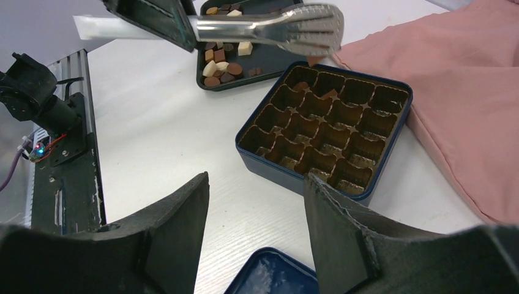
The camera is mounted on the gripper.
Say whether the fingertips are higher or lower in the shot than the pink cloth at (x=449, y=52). lower
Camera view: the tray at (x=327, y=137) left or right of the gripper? right
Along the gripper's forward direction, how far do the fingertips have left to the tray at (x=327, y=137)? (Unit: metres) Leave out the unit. 0.163
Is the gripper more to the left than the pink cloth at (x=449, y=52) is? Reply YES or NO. YES
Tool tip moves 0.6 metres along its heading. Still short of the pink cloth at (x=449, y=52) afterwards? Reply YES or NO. NO
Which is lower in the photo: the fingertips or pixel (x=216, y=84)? the fingertips
